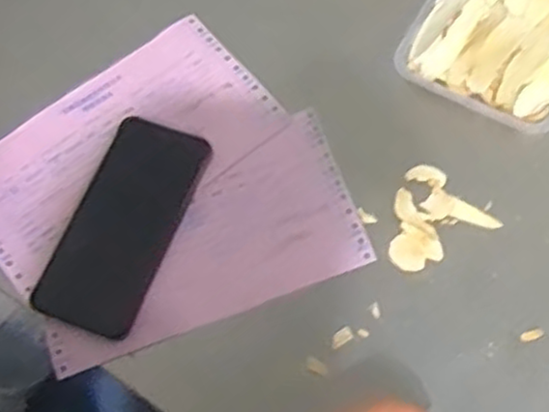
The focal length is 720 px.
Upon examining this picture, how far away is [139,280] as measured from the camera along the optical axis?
1.724ft

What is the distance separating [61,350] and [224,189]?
16.2 centimetres

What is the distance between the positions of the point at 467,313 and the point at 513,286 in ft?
0.128

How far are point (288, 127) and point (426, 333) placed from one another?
194mm

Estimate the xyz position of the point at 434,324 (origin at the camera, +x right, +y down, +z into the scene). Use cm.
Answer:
(11.2, 8.3, 48.8)

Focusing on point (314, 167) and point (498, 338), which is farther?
point (314, 167)

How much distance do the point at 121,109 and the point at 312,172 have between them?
0.162m

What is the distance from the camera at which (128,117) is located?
22.85 inches

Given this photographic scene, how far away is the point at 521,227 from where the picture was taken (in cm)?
51.0

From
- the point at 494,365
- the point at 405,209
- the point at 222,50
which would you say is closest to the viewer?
the point at 494,365

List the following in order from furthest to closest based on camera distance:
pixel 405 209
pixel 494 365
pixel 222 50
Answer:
1. pixel 222 50
2. pixel 405 209
3. pixel 494 365

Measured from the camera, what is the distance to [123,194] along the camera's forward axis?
1.802ft

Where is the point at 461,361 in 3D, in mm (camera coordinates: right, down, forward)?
(128, 106, 476)

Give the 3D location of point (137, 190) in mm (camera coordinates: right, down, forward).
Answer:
(-99, -11, 549)

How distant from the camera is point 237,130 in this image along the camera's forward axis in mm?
573

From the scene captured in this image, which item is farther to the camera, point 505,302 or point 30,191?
point 30,191

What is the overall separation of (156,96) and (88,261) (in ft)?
0.473

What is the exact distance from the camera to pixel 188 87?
1.942ft

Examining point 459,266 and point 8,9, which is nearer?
point 459,266

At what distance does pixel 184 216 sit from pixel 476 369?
23.9 centimetres

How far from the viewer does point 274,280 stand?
1.696ft

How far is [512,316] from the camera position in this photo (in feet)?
1.583

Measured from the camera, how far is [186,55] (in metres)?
0.603
